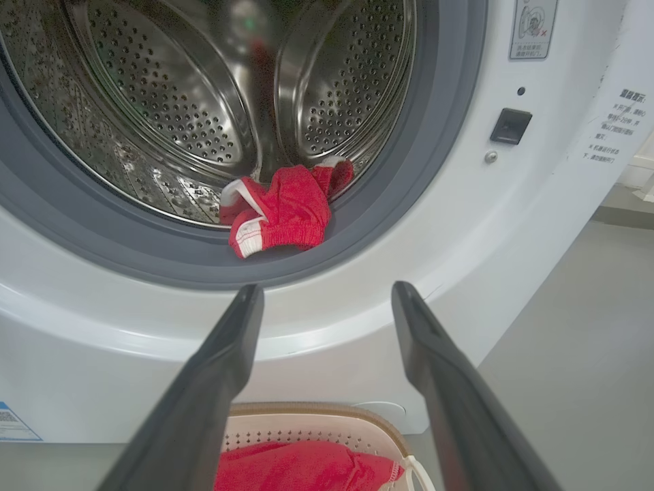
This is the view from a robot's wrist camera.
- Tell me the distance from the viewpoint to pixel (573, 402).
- 24.6 in
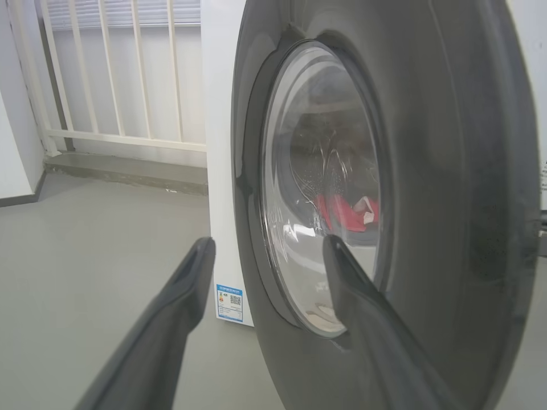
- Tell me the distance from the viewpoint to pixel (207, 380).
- 23.2 in
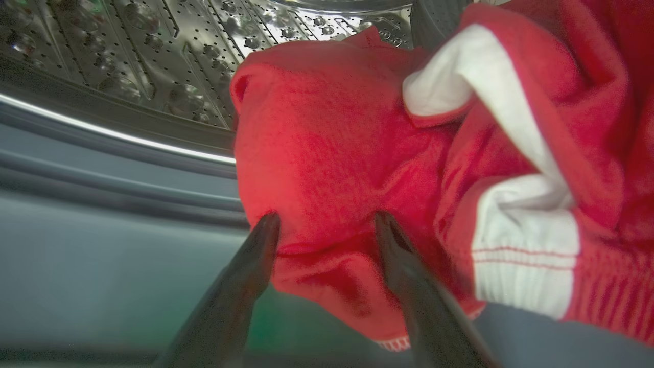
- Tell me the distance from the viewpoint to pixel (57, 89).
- 4.8 in
